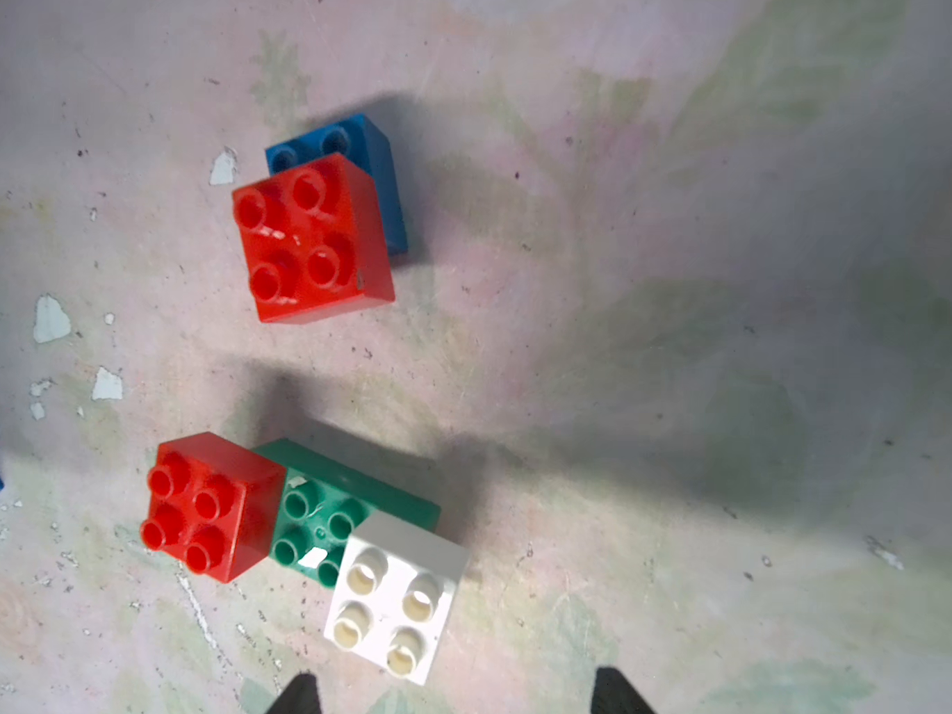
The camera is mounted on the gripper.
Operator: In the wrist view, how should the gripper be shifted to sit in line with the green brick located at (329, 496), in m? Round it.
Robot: 0.04 m to the left, 0.00 m up
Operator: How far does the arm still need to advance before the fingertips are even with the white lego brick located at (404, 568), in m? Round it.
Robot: About 0.03 m
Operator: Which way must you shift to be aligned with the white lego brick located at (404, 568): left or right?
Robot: Left
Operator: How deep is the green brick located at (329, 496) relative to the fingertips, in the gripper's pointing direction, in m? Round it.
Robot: About 0.06 m
